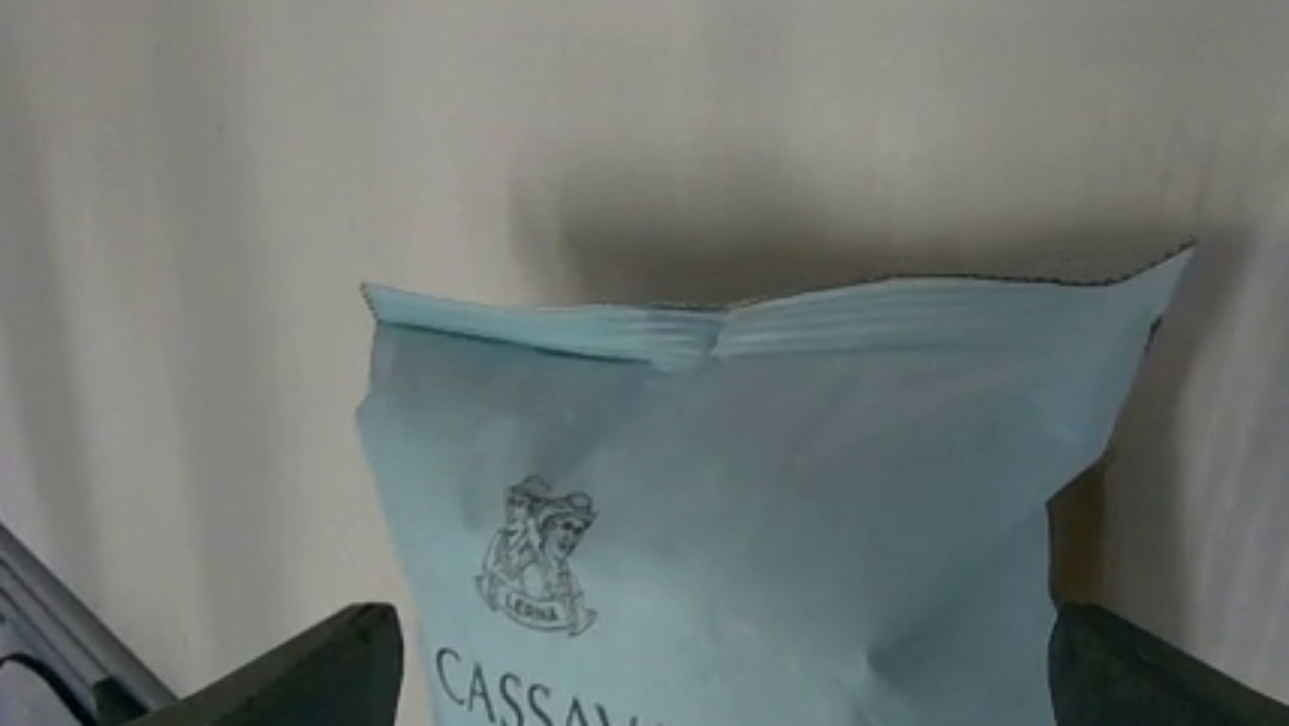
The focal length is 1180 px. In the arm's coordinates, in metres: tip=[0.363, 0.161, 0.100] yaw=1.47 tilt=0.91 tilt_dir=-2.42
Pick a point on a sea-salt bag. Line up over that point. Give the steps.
Sea-salt bag: pixel (727, 561)
Where the gripper would land: (842, 566)
Gap right in the image ≈ -0.019 m
Gap up in the image ≈ -0.003 m
Image right, in the arm's axes = (cos(yaw), sin(yaw)) = (cos(1.47), sin(1.47)) = (0.101, 0.995)
Image up, in the arm's axes = (-sin(yaw), cos(yaw)) = (-0.995, 0.101)
Move = gap right × image right + gap up × image up = -0.019 × (0.101, 0.995) + (-0.003) × (-0.995, 0.101) = (0.001, -0.019) m
Target = tip + move = (0.363, 0.161) + (0.001, -0.019) = (0.364, 0.142) m
Distance to move = √(0.001² + (-0.019)²) = 0.019 m
Lined up already (within 0.02 m)? 0.019 < 0.02, so yes
